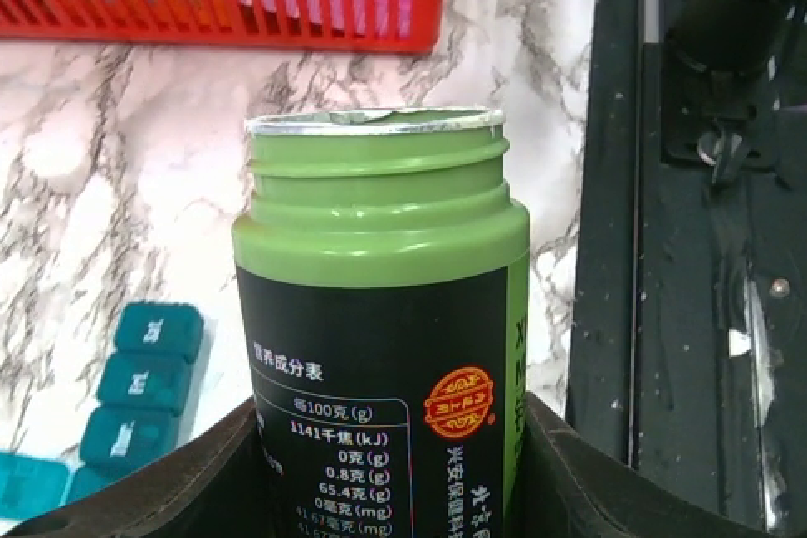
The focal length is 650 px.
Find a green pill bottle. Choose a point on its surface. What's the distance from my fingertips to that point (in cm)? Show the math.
Where the fingertips would meet: pixel (400, 409), depth ≈ 14.9 cm
Green pill bottle: pixel (384, 234), depth ≈ 8.9 cm
Ahead = object depth − fingertip depth = 8.9 − 14.9 = -6.0 cm
Right of the fingertips ≈ 0.0 cm
Down from the fingertips ≈ -3.1 cm
Total distance = √(ahead² + right² + down²) = √((-6.0)² + 0.0² + (-3.1)²) = 6.8 cm
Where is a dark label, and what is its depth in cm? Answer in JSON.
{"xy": [381, 384], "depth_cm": 9.5}
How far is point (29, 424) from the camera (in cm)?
33.0
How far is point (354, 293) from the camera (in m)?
0.090
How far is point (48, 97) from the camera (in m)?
0.434
